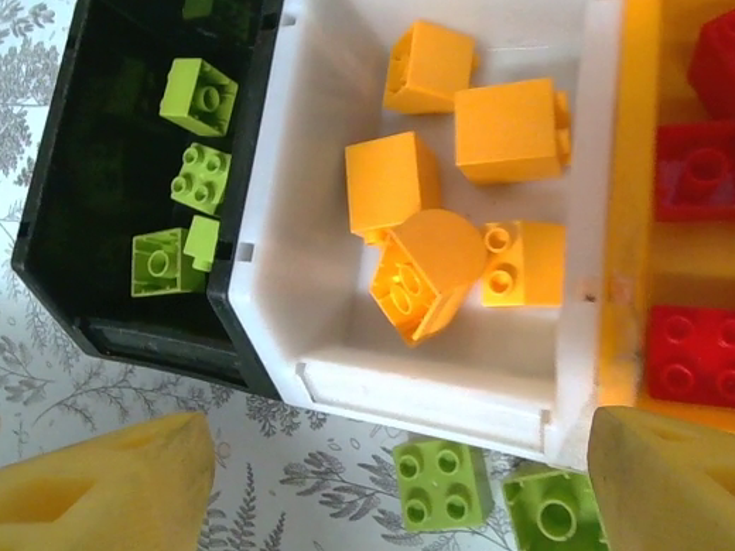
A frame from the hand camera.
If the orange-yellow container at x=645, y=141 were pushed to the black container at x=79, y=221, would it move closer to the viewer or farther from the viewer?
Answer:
farther
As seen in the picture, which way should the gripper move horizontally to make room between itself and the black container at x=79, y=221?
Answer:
right
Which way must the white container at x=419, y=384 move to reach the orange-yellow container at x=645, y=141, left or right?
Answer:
right
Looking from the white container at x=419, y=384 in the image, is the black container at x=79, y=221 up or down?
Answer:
up
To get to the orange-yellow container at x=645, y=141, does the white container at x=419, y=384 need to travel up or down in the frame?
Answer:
up
